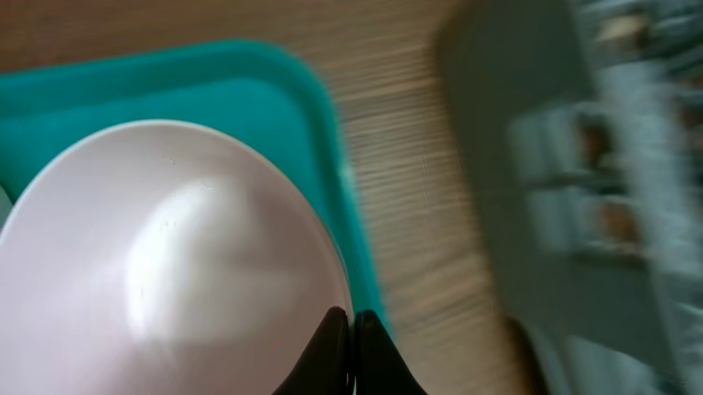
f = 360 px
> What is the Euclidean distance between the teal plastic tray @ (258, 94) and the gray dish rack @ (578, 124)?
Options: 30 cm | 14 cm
14 cm
